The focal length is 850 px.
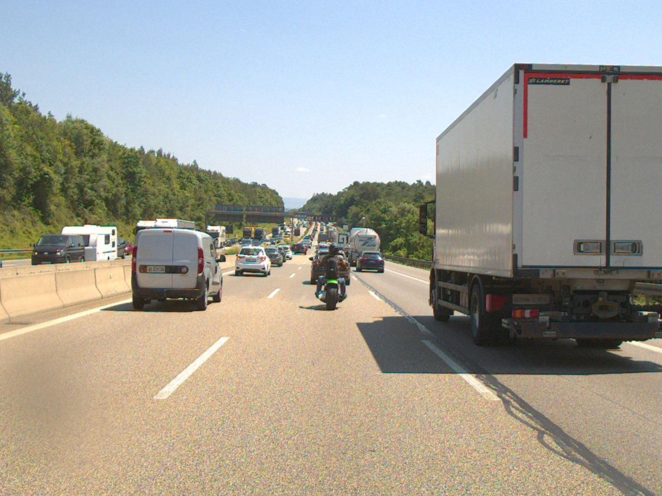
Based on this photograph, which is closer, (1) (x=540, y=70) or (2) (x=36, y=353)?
(1) (x=540, y=70)

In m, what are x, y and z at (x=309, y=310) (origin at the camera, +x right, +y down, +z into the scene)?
(-0.53, 1.47, 20.88)

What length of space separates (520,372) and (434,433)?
401 centimetres

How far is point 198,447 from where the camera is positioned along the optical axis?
262 inches

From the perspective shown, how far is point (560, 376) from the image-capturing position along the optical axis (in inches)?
413

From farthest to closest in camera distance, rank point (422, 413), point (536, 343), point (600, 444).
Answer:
point (536, 343) > point (422, 413) > point (600, 444)

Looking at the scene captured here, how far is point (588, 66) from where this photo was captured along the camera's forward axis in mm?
10898

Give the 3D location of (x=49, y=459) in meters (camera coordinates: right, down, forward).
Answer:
(-2.02, 1.45, 6.18)

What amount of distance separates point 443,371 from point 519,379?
0.98 metres

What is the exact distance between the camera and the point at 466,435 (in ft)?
23.1

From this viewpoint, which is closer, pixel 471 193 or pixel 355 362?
pixel 355 362

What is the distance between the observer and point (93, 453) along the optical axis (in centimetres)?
634

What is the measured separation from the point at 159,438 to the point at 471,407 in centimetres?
317

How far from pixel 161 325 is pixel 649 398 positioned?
1009cm

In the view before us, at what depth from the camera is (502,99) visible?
1220cm

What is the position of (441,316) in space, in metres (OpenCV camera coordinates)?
(2.46, 1.45, 19.02)

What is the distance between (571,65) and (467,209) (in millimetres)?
4598

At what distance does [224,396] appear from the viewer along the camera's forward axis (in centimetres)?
880

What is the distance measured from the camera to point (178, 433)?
278 inches

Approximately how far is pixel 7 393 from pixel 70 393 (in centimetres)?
63

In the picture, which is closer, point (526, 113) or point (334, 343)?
point (526, 113)

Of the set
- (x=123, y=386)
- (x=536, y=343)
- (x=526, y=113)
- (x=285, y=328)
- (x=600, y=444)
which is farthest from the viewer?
(x=285, y=328)

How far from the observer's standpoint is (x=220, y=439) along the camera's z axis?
6863 millimetres
